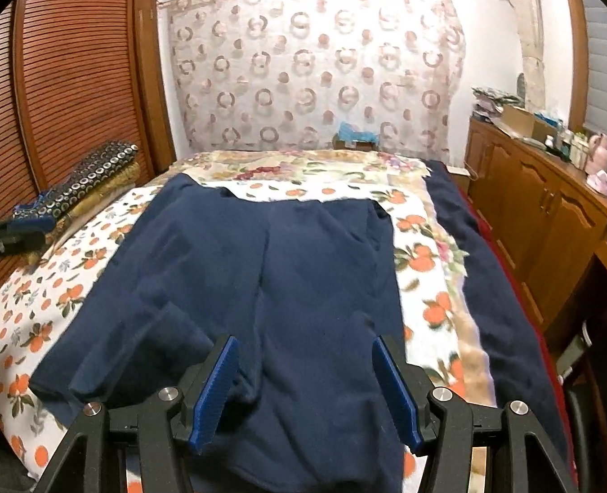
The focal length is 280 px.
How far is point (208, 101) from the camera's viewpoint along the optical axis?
1883 mm

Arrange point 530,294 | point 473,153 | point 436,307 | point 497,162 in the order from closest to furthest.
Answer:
point 436,307, point 530,294, point 497,162, point 473,153

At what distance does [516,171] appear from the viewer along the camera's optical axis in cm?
108.8

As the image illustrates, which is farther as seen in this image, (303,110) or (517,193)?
(303,110)

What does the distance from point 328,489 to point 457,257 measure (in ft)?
2.096

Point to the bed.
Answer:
(433, 286)

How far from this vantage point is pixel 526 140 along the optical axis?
3.321 feet

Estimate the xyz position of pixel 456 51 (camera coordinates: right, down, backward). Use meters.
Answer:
(1.007, -1.343, -1.330)

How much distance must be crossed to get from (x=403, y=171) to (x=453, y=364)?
1.134 m

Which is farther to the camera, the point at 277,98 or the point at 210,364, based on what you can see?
the point at 277,98

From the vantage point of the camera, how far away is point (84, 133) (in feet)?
2.662

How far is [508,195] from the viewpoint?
1.189m

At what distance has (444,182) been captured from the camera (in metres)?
1.083

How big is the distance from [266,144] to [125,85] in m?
1.200

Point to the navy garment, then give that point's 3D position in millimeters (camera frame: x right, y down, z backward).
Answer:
(261, 277), at (-28, 21, -185)

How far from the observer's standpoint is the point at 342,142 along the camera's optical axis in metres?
1.775

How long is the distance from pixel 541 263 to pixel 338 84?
162.7 cm

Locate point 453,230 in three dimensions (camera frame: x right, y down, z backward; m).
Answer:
(0.446, -0.054, -0.754)

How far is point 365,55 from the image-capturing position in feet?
5.045
